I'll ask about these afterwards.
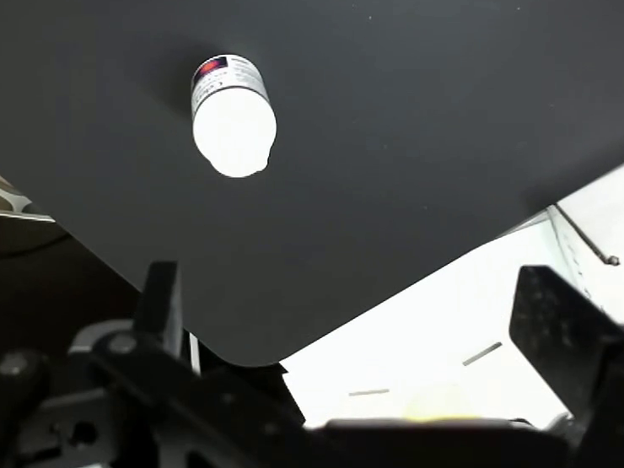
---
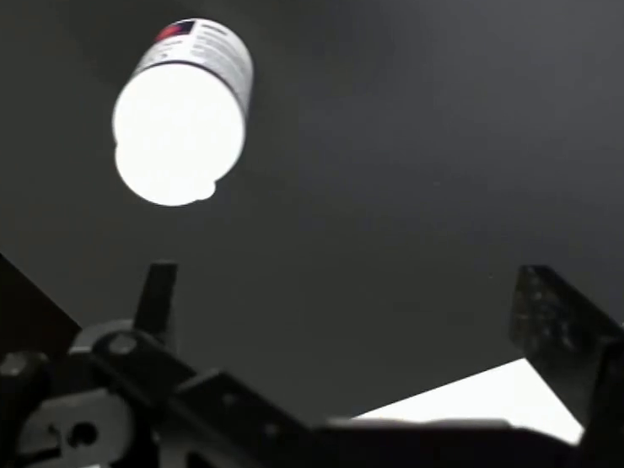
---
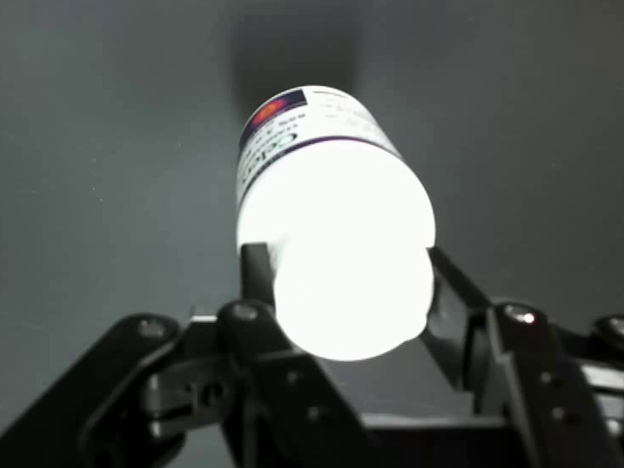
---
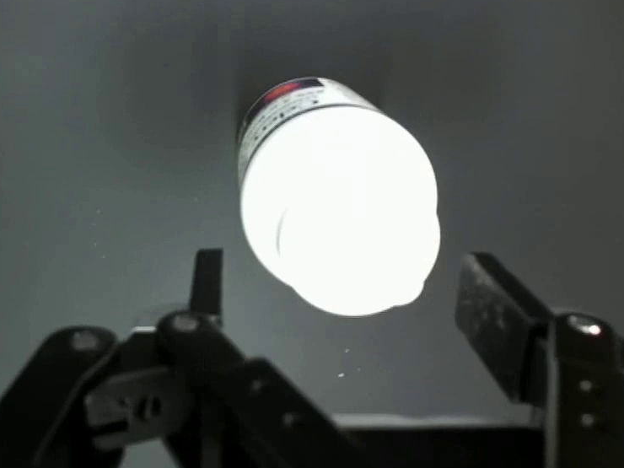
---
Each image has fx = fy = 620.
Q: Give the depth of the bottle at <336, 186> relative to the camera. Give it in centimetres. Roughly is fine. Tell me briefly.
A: Its depth is about 16 cm.
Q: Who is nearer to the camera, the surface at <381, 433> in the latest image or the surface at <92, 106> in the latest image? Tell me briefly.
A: Going with the surface at <381, 433> in the latest image.
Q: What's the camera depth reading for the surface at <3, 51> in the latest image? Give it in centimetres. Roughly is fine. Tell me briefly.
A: The depth is 22 cm.
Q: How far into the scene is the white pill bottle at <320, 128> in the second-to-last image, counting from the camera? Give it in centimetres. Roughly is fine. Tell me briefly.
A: The depth is 18 cm.
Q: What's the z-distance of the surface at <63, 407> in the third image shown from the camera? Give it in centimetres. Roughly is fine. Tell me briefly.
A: Maybe 9 cm.
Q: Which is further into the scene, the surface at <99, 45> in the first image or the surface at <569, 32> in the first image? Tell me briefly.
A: The surface at <569, 32> in the first image is further away.
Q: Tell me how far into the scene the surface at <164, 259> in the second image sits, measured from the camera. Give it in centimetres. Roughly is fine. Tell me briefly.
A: Maybe 39 cm.
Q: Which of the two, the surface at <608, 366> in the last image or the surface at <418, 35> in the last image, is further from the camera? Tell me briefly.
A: The surface at <418, 35> in the last image sits farther back.
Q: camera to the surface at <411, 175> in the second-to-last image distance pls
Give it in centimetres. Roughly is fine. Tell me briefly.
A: Roughly 17 cm from the viewpoint.
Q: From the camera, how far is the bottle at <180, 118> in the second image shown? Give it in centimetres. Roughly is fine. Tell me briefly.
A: 24 cm or so.
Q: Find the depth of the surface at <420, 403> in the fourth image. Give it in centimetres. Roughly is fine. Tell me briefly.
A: I'd estimate 30 cm.
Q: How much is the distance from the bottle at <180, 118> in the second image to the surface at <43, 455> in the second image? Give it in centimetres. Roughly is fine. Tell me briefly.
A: Approximately 16 cm.
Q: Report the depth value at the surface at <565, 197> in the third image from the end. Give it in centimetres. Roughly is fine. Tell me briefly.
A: I'd say 37 cm.
